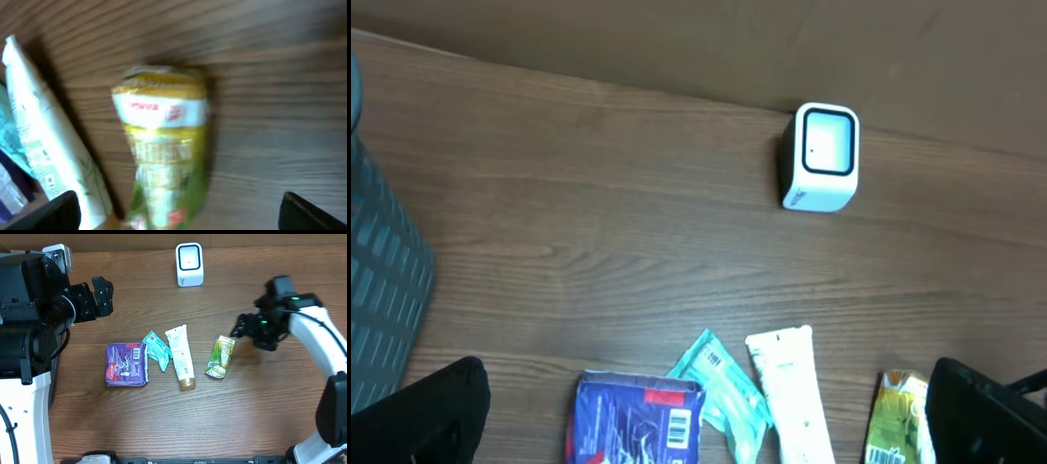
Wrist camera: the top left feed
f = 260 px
Operator: What's the lateral misalignment of the pouch at pixel (163,156) relative to the jaws?
Robot: left 0.009 m
Operator: In the direction the gripper is pointing, how far off is the tube at pixel (47,142)?
Robot: approximately 0.123 m
Operator: Tell me how much farther the gripper must advance to line up with the pouch at pixel (163,156).
Robot: approximately 0.061 m
